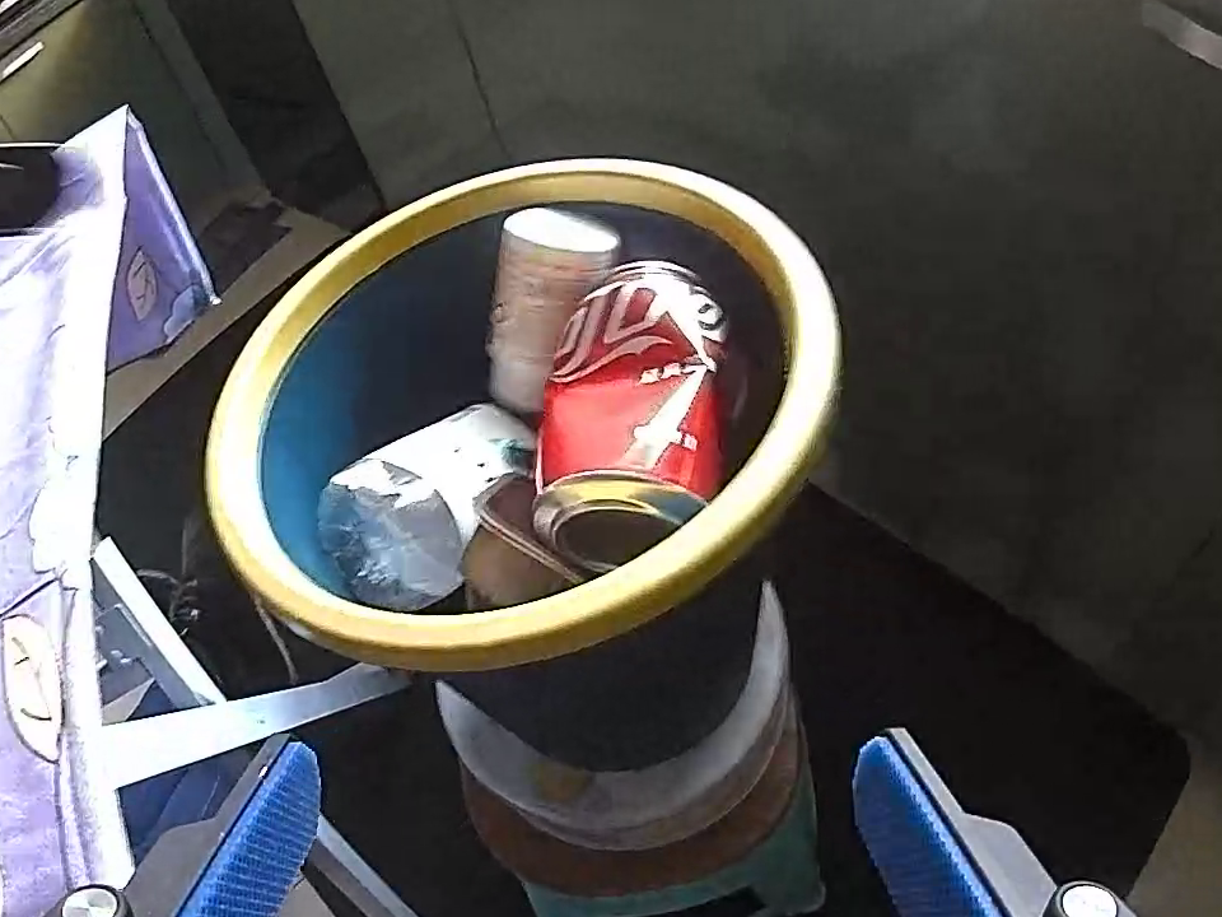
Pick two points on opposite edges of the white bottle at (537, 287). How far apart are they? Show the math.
Actual size ≈ 8.5 cm
Endpoints: (489, 385), (575, 213)
Size in pixels = √((575 − 489)² + (385 − 213)²) = 192 px
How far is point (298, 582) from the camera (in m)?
0.234
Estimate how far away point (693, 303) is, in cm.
27.5
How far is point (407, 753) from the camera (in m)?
0.903
